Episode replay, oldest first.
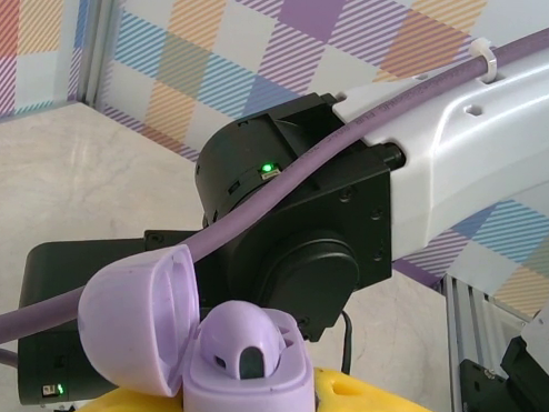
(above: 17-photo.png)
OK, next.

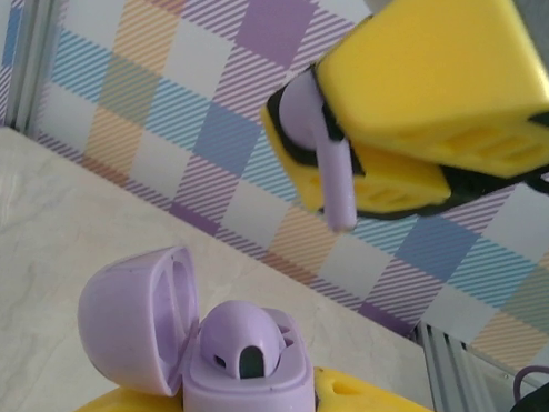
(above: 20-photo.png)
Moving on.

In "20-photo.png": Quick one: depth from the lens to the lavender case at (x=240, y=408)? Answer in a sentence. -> Looking through the camera, the lavender case at (x=240, y=408) is about 55 millimeters away.
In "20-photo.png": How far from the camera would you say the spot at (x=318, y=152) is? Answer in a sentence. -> The picture puts the spot at (x=318, y=152) at a depth of 85 millimeters.
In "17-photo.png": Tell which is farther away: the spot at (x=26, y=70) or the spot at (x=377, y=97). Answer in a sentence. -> For the spot at (x=26, y=70) versus the spot at (x=377, y=97), the deeper object is the spot at (x=26, y=70).
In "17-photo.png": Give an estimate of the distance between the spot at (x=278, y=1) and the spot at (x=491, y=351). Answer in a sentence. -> The actual distance between the spot at (x=278, y=1) and the spot at (x=491, y=351) is close to 607 millimeters.
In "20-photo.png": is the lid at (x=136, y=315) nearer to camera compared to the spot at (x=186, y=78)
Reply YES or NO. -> YES
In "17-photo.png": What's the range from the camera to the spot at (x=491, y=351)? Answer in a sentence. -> From the lens, the spot at (x=491, y=351) is about 620 millimeters away.
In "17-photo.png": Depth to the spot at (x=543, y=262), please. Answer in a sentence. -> The spot at (x=543, y=262) has a depth from the camera of 714 millimeters.
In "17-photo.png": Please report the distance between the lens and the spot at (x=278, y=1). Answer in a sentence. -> The spot at (x=278, y=1) has a depth from the camera of 691 millimeters.
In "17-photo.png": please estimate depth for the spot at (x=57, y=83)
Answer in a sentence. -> The camera is separated from the spot at (x=57, y=83) by 754 millimeters.
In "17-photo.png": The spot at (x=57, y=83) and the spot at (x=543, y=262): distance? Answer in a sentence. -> The 3D distance between the spot at (x=57, y=83) and the spot at (x=543, y=262) comes to 870 millimeters.
